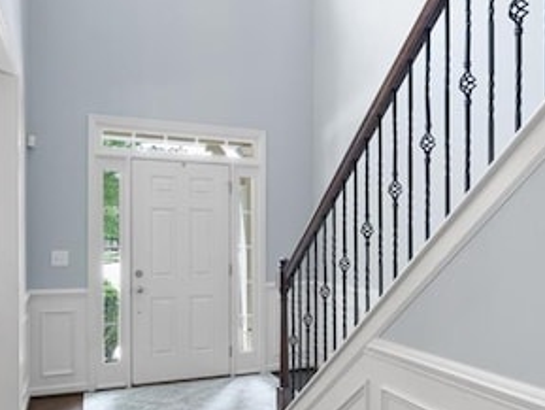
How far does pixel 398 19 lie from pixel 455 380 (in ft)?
10.7

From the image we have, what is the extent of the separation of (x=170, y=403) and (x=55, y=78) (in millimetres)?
2770

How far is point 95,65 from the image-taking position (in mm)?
4559

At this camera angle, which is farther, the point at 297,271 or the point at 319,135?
the point at 319,135

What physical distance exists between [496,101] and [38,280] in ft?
11.9

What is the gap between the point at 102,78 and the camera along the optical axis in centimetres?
457

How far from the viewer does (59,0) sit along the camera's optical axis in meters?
4.51

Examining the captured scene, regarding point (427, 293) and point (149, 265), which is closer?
point (427, 293)

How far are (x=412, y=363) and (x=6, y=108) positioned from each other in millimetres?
2907

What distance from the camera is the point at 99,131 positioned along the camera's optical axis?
4.52 metres

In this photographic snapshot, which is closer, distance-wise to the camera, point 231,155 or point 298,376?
point 298,376

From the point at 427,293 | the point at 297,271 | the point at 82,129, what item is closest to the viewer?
the point at 427,293

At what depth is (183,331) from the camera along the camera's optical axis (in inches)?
182

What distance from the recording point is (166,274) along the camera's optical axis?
15.1 ft

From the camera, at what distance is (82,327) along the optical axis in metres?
4.32

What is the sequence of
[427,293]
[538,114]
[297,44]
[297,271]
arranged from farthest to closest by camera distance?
[297,44]
[297,271]
[427,293]
[538,114]

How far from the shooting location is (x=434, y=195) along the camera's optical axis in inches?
139

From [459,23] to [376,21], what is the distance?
106 centimetres

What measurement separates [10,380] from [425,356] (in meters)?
2.79

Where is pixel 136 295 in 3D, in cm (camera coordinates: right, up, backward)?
(-116, -79, -450)

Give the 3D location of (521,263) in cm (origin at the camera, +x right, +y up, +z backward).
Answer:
(66, -16, -135)

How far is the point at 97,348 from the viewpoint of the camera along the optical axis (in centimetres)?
434

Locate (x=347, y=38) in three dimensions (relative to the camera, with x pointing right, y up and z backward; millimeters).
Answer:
(686, 1469, -4805)
